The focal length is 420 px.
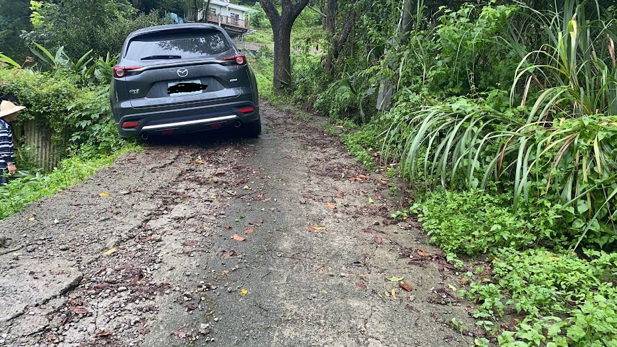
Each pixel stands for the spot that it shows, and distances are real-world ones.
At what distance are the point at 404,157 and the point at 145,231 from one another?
2355 millimetres

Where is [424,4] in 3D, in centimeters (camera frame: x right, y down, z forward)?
(161, -235, 582)

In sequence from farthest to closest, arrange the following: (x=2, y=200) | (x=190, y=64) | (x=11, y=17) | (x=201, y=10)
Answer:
(x=201, y=10), (x=11, y=17), (x=190, y=64), (x=2, y=200)

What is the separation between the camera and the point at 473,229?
3008 mm

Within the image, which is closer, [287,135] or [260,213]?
[260,213]

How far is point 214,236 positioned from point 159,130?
8.03ft

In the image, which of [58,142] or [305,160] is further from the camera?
[58,142]

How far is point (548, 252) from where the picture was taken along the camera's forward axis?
108 inches

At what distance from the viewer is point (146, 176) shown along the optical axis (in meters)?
4.53

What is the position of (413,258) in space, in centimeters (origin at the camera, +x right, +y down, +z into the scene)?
(73, 59, 291)

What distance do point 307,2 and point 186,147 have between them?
6.92 metres

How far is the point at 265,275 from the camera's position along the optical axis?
2.65m

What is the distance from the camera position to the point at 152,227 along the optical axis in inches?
131

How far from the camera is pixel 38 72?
8.35 m

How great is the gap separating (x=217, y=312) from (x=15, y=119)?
19.2 ft

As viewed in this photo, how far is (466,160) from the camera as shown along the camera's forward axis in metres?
3.37

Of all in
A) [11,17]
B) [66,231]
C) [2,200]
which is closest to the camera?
[66,231]

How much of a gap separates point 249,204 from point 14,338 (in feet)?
6.60

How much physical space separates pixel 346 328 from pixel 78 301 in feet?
4.94

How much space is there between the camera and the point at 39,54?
973 cm

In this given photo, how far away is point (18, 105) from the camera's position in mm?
6961

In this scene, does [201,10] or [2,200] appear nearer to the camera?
[2,200]

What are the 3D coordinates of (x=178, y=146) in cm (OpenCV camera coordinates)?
(-177, -37, 570)
